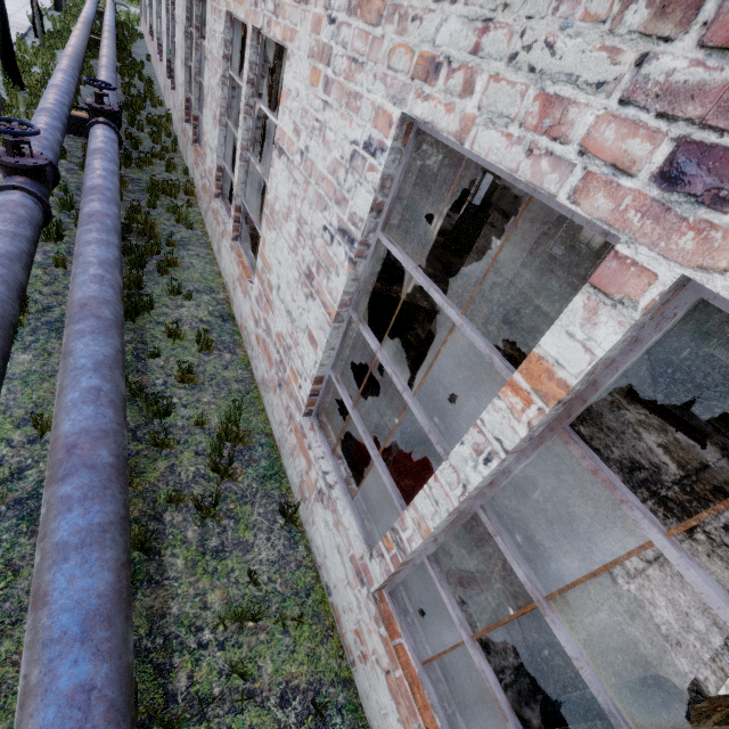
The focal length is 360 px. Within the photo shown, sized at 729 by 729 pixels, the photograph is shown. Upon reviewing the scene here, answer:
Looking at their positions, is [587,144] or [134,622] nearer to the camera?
[587,144]

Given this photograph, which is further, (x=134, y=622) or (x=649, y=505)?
(x=649, y=505)

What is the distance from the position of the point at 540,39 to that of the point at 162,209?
1005 cm

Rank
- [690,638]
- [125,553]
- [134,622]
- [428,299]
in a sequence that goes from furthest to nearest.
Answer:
1. [428,299]
2. [690,638]
3. [134,622]
4. [125,553]

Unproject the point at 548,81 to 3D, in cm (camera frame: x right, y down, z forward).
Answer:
(78, -120, 155)

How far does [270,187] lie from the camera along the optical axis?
476 cm

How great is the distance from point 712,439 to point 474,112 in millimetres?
11702

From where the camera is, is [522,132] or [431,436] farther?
[431,436]

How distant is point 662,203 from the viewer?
124 centimetres

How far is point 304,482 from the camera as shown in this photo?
14.4 ft

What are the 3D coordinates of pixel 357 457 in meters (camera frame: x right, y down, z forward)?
(-0.10, 1.29, 5.07)

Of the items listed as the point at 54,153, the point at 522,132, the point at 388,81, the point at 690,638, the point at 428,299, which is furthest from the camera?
the point at 428,299

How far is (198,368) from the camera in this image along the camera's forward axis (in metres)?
5.84

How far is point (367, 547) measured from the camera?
343 centimetres

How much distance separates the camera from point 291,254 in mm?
4285

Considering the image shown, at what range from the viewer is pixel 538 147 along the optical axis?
5.27ft

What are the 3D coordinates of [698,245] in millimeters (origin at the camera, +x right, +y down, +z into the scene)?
(1073, -382, 1170)

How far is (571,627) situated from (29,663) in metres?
5.39

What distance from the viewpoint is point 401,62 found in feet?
7.73

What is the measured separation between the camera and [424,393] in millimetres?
7023

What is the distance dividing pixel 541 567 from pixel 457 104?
5571mm

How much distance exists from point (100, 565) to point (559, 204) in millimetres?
3631

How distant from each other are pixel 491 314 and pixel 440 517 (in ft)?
30.4
